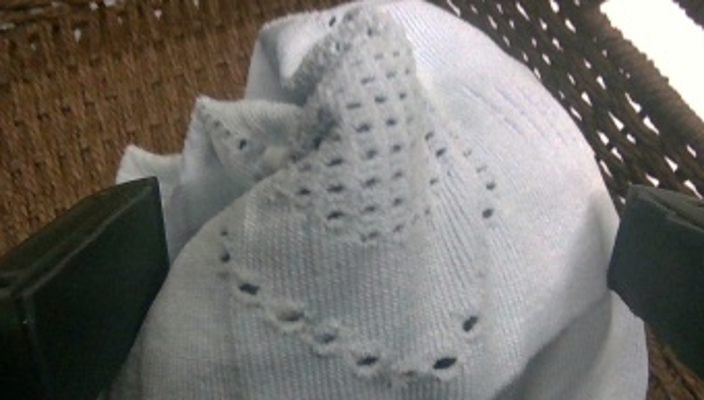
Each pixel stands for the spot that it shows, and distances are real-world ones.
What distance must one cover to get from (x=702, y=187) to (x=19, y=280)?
7.14 inches

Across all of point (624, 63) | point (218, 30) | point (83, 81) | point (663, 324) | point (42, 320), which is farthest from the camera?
point (218, 30)

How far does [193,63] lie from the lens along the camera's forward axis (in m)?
0.223

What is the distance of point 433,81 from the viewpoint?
0.262 feet

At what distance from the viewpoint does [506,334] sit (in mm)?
69

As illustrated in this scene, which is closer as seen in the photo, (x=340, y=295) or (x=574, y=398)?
(x=340, y=295)

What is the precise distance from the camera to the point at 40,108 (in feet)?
0.677

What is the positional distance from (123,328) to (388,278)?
0.045m

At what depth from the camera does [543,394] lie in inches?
3.05

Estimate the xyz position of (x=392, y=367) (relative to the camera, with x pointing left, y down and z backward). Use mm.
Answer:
(-5, 23, -62)

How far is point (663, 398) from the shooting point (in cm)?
16.8

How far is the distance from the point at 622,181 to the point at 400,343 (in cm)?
15.3

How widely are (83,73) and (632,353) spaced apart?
0.243 metres

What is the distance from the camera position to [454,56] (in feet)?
0.295

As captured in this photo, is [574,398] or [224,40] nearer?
[574,398]

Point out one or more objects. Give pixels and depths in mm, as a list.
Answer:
- basket [32,69]: 215 mm
- cloth [394,243]: 60 mm

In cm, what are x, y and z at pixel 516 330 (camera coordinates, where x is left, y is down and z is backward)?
(-2.5, 2.0, -7.0)

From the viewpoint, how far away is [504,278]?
70 millimetres
